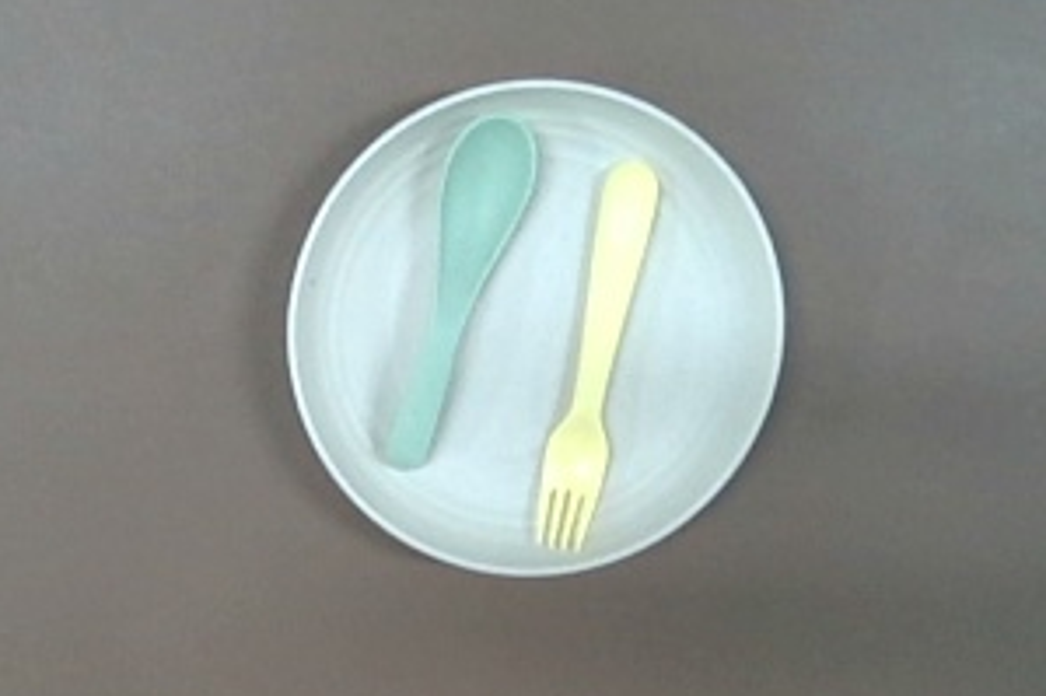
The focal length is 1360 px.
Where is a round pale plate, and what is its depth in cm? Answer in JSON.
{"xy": [680, 410], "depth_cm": 56.9}
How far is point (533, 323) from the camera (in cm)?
56.4
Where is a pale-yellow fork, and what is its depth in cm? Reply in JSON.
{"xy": [596, 358], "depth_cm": 55.8}
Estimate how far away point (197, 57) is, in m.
0.55
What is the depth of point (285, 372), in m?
0.57
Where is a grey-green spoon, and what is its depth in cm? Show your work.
Location: (449, 285)
Edges: (418, 464), (504, 118)
Size in the image = √((504 − 418)² + (464 − 118)²) = 357 px
True size ≈ 14.3 cm
Distance = focal length × true size ÷ size in the image = 1360 × 14.3 ÷ 357 = 54.5 cm
